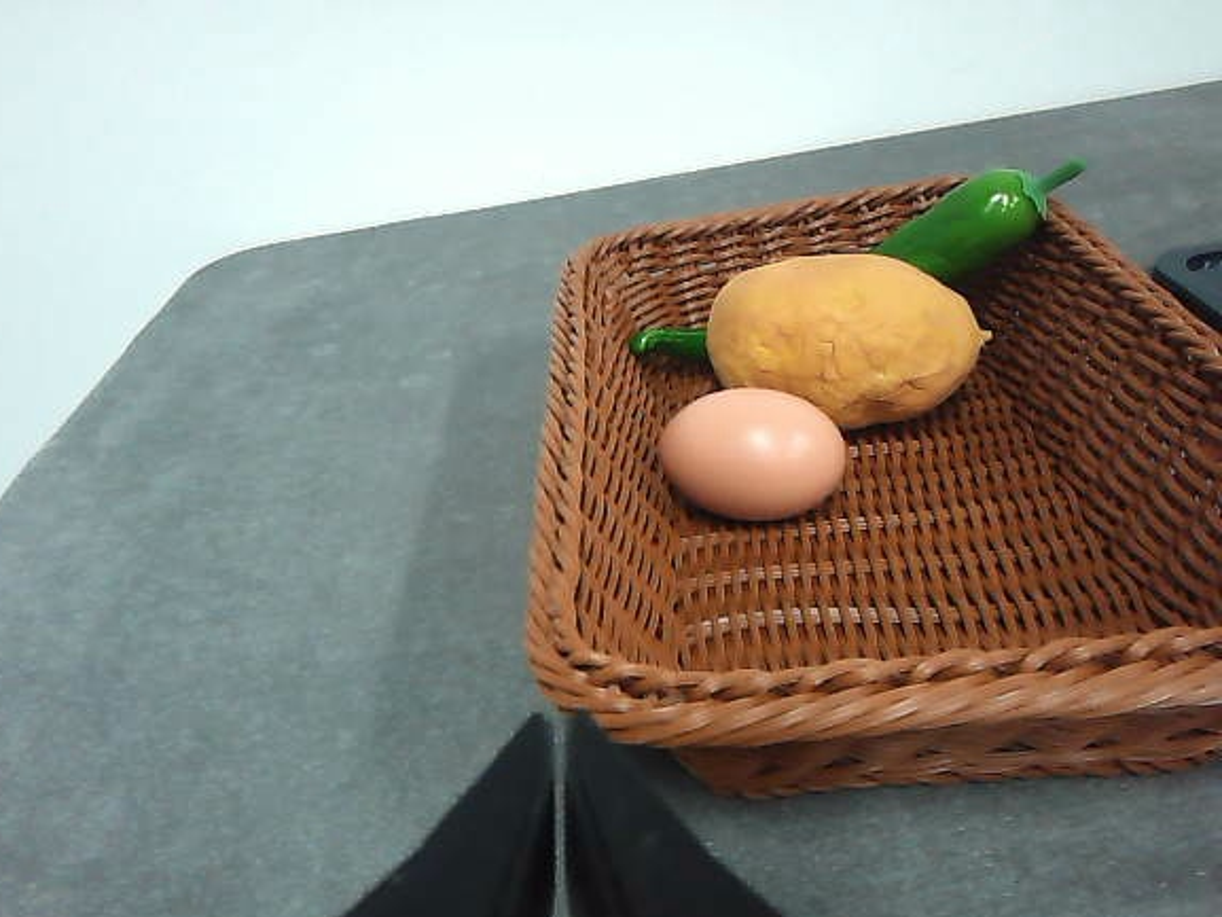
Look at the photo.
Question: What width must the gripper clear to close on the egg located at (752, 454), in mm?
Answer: 59 mm.

